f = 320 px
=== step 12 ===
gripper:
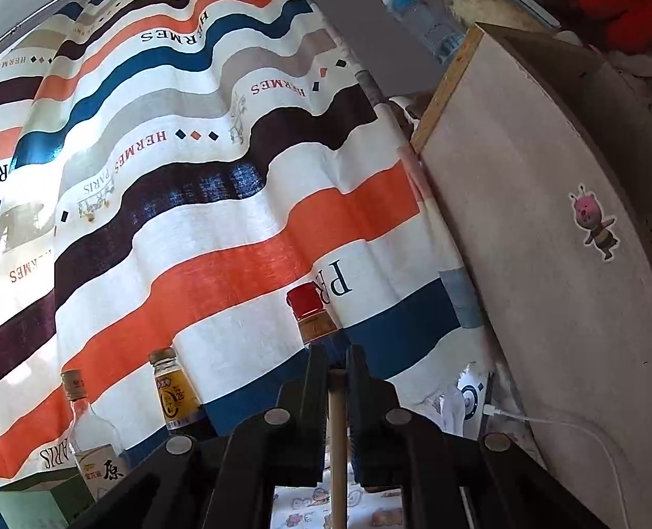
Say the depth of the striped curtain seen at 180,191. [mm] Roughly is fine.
342 millimeters.

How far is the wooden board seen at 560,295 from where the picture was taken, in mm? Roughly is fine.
201 millimeters.

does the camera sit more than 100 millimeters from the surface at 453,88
Yes.

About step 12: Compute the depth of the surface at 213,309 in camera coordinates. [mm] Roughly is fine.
313 millimeters.

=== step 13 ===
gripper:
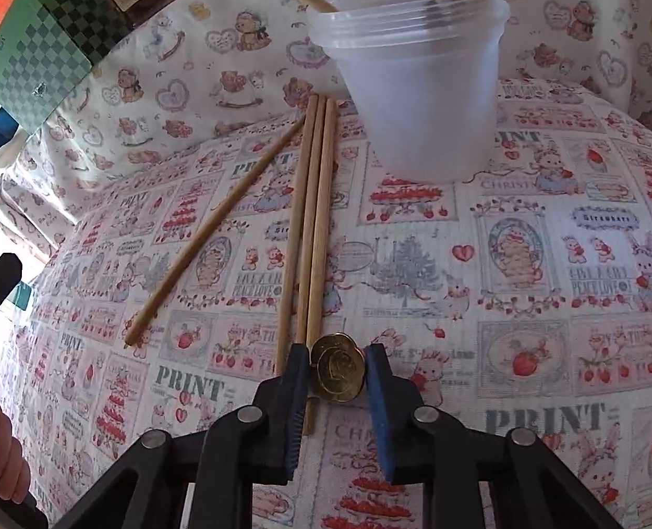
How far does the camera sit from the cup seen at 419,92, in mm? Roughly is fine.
120 millimeters.

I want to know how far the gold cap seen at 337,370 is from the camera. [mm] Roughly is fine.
122 millimeters.

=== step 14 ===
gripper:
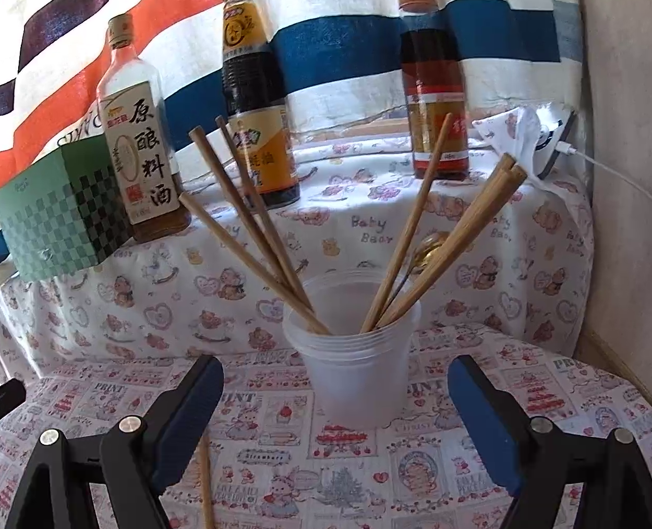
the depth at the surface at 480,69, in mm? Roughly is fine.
237 millimeters.

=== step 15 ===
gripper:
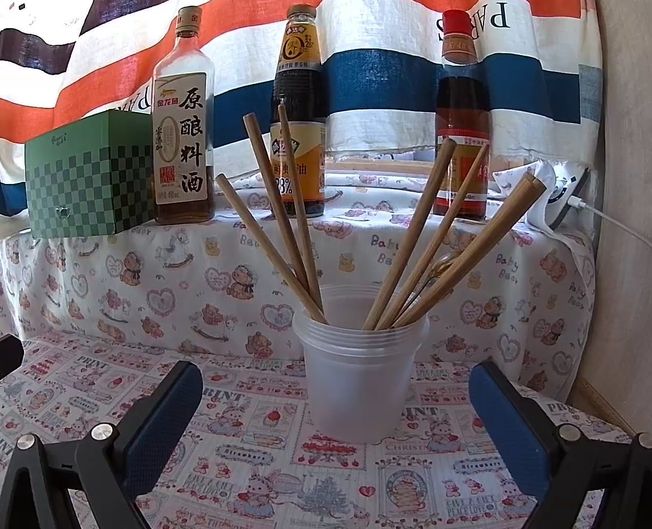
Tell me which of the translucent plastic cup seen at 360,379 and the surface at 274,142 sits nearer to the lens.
The translucent plastic cup seen at 360,379.

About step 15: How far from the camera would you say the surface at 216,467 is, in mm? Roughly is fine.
187 millimeters.

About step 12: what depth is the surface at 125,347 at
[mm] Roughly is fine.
332 millimeters.

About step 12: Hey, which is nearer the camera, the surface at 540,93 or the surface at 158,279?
The surface at 540,93.

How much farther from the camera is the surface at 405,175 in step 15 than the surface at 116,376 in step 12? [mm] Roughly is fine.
103 millimeters.

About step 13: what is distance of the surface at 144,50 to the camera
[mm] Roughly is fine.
201 millimeters.

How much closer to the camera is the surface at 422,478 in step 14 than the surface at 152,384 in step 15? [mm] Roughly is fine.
94 millimeters.

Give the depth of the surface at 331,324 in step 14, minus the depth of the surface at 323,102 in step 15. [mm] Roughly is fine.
-45 millimeters.

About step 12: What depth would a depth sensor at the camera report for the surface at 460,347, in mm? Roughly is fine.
351 millimeters.

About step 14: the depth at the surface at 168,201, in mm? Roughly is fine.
296 millimeters.

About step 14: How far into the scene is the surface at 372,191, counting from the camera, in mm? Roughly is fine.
300 millimeters.

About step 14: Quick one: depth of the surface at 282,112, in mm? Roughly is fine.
284 millimeters.

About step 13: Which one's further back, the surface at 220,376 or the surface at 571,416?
The surface at 220,376.

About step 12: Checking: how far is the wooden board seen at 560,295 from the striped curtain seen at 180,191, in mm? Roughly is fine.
398 millimeters.

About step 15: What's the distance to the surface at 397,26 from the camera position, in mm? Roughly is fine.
261 millimeters.

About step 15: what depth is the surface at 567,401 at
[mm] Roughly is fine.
288 millimeters.

